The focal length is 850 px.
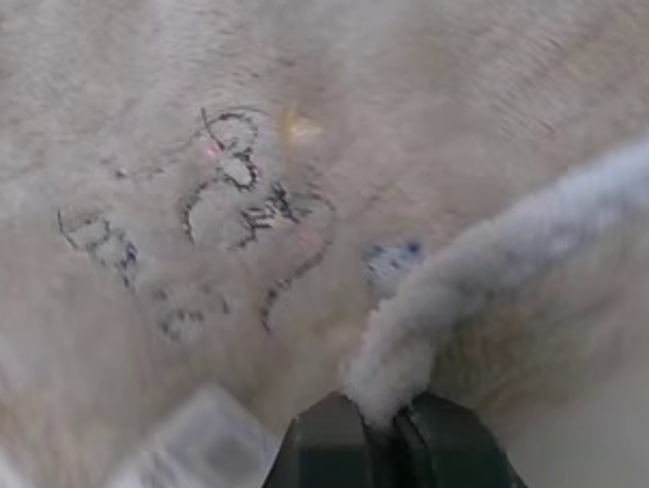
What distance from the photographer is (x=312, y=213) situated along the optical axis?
0.419 feet

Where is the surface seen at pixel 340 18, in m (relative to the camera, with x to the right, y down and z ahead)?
(0.002, -0.037, 0.145)

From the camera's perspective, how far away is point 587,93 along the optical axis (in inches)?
4.87

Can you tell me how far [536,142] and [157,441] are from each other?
67 millimetres

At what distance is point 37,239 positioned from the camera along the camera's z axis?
126mm

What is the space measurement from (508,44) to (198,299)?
61mm

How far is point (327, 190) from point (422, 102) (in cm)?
2.0

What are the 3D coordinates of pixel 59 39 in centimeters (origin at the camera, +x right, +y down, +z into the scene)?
(-4.5, -3.4, 14.5)

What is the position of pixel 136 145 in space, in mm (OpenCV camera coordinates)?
(-30, -15, 135)

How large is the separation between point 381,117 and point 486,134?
17 mm

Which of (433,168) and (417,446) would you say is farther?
(433,168)

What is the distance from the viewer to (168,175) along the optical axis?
133mm

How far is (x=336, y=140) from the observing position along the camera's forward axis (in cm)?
13.4

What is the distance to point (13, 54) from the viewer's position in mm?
143

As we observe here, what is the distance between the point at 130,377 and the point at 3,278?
2.6cm

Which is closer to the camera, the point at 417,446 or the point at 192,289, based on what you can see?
the point at 417,446

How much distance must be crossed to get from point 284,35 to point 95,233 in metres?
0.046

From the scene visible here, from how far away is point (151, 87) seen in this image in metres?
0.141

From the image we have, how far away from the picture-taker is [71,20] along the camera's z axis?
0.147 m

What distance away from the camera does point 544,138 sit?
123 mm
